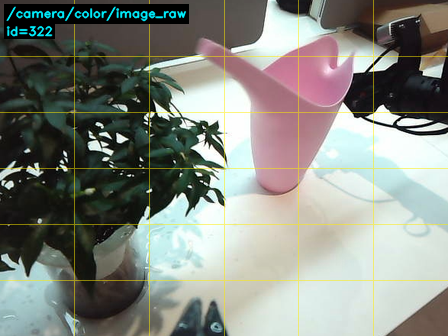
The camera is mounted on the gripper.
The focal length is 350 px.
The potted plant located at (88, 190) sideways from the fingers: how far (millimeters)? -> 65 mm left
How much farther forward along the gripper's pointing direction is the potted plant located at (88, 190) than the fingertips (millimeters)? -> 80 mm
